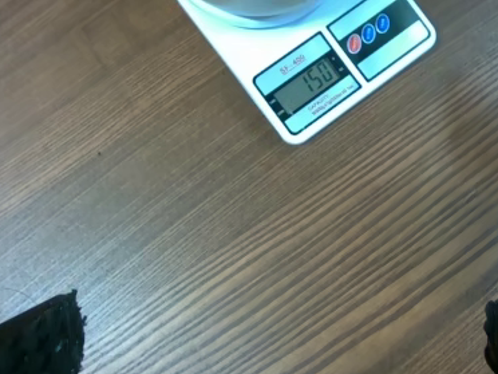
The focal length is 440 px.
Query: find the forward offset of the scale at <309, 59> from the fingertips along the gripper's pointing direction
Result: Approximately 26.8cm
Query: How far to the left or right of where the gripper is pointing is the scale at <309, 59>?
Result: Right 1.1cm
